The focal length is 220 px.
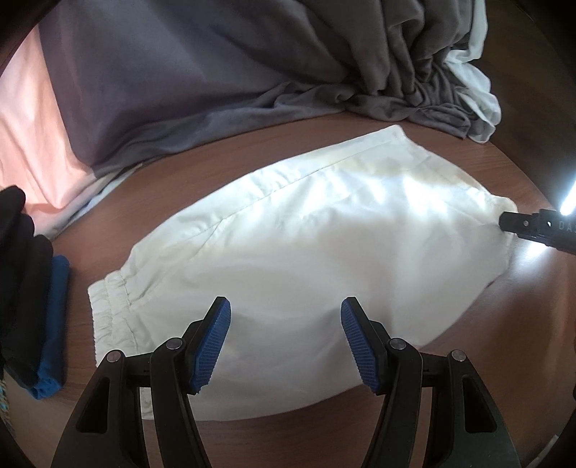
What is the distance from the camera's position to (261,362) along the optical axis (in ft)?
0.393

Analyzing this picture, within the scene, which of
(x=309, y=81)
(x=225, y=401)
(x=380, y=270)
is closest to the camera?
(x=225, y=401)

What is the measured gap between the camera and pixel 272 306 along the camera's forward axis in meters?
0.140

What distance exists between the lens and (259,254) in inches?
6.76

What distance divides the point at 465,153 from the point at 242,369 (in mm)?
408

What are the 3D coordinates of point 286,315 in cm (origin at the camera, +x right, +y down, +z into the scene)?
(-0.1, 4.5, 13.5)

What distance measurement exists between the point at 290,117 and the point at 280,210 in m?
0.208

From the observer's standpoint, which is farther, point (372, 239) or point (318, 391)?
point (372, 239)

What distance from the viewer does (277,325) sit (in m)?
0.131

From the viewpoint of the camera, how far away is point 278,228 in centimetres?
19.3

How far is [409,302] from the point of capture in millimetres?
127

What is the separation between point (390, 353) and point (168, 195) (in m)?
0.283

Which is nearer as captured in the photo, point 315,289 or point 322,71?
point 315,289

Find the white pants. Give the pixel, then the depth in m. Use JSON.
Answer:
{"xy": [306, 245], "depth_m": 0.174}

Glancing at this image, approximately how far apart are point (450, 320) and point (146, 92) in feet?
1.366

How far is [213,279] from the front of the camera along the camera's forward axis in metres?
0.157

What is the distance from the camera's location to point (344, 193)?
20.5 cm

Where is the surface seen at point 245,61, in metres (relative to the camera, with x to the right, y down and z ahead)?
(-0.066, -0.290, 0.258)
